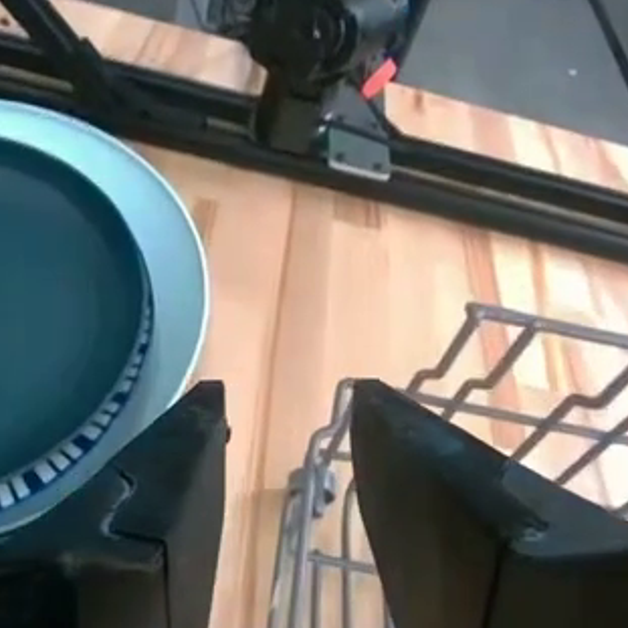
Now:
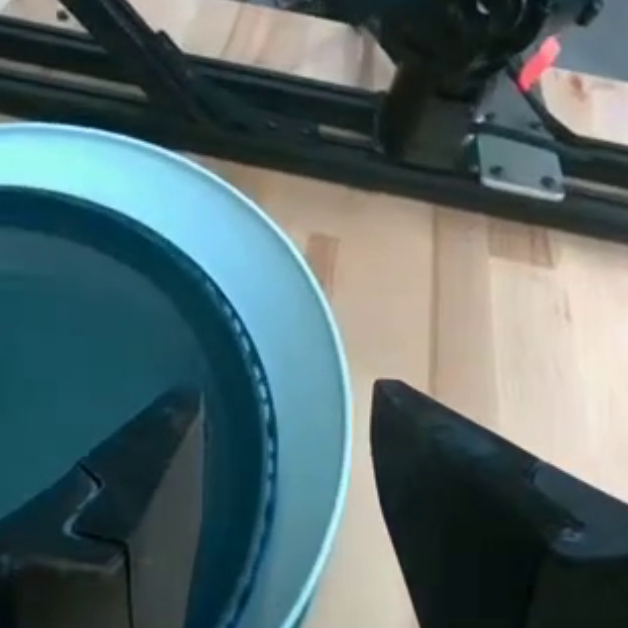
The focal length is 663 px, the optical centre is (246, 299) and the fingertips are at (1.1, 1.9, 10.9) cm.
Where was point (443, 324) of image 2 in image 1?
[292, 266]
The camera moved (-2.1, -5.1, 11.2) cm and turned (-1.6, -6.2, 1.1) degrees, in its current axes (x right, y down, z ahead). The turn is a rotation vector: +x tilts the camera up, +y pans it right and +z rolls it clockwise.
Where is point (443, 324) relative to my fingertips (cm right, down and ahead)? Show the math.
In image 1: (292, 266)
Lens distortion: small
Without the rotation = (292, 266) rotated by (1.6, 6.2, -1.1) degrees = (364, 245)
Parallax in x = 364 - 443 = -79 px
Pixels from centre = 364 - 246 = 118 px
Depth = (focal length * move right - pixels from centre * move ahead) / parallax = (663 * (-2.1) - 118 * 11.2) / (-79) = (-1392.3 - 1321.6) / (-79) = -2713.9 / (-79) = 34.4 cm
Right of the camera = (x - centre x) * depth / focal length = (443 - 246) * 34.4 / 663 = 10.2 cm
Down from the camera = (y - centre y) * depth / focal length = (324 - 299) * 34.4 / 663 = 1.3 cm
From the fingertips = (right, down, depth) - fingertips = (10.2, 1.3, 34.4) - (1.1, 1.9, 10.9) = (9.1, -0.6, 23.5) cm
Would closing now pinch that exact spot? no
